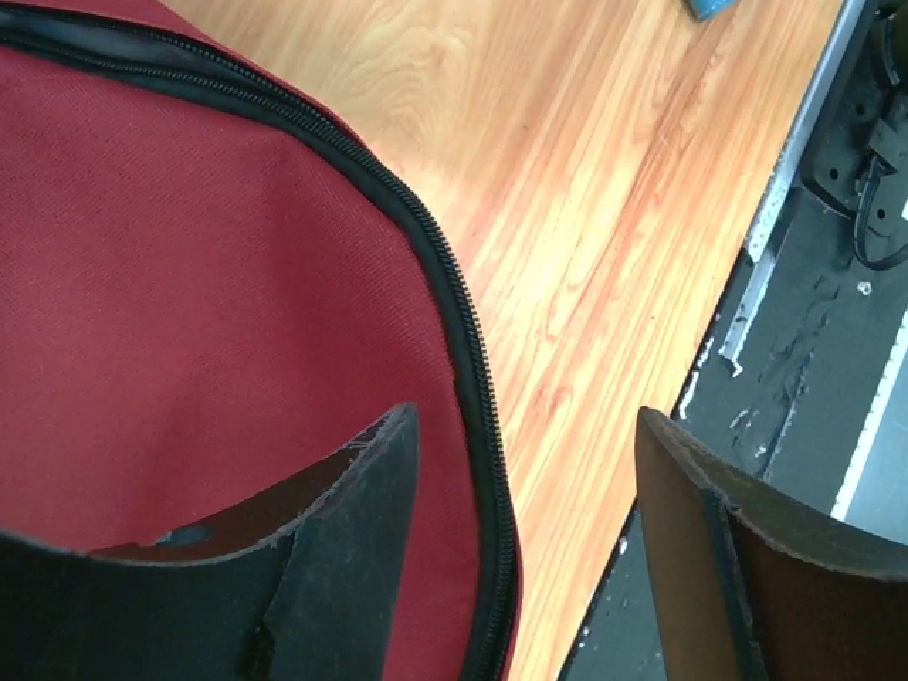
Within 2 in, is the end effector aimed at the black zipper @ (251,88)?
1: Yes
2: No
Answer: 2
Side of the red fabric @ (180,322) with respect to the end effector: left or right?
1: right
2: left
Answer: 2
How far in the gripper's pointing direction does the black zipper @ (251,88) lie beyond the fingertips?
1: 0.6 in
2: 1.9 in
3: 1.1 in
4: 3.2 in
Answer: 4
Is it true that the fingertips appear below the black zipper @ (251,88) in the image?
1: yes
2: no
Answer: 1
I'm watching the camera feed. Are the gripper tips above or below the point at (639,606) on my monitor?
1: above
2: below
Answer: 1
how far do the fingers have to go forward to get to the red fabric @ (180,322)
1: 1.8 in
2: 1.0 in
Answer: 1
